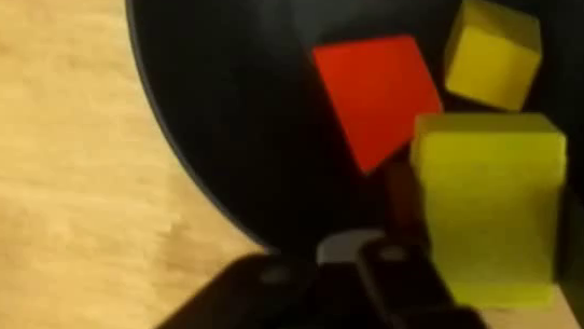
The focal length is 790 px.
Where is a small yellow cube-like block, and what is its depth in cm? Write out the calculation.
Pixel: (496, 35)
Endpoints: (450, 40), (537, 69)
Size in the image = sqrt((537 - 450)**2 + (69 - 40)**2) = 92 px
True size ~ 3.0 cm
Depth = focal length * true size / size in the image = 790 * 3.0 / 92 = 25.8 cm
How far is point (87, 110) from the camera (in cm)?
28.0
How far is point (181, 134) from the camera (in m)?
0.221
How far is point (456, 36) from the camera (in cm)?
26.1
